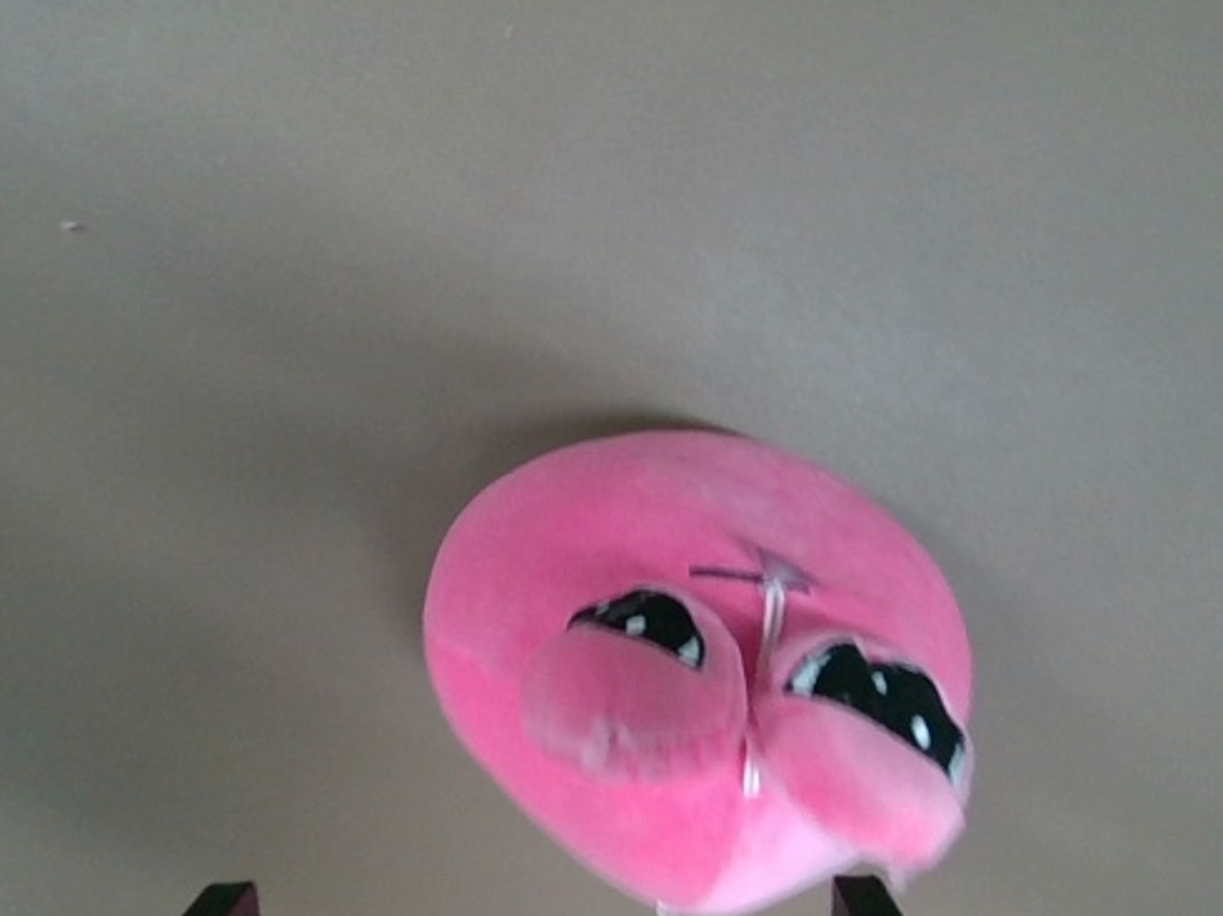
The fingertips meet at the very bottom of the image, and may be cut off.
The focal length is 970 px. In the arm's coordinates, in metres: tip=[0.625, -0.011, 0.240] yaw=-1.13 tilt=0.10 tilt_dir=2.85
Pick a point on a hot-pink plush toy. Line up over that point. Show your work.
Hot-pink plush toy: at (697, 650)
Where the gripper would land: (578, 759)
Error right in the image ≈ 0.027 m
Error up in the image ≈ 0.022 m
Image right, in the arm's axes = (cos(yaw), sin(yaw)) = (cos(-1.13), sin(-1.13)) = (0.427, -0.904)
Image up, in the arm's axes = (-sin(yaw), cos(yaw)) = (0.904, 0.427)
Move = error right × image right + error up × image up = 0.027 × (0.427, -0.904) + 0.022 × (0.904, 0.427) = (0.031, -0.015) m
New position = tip + move = (0.625, -0.011) + (0.031, -0.015) = (0.656, -0.026) m
Distance to move = √(0.031² + (-0.015)²) = 0.034 m
Lined up before the move (within 0.02 m)? 0.034 ≥ 0.02, so no
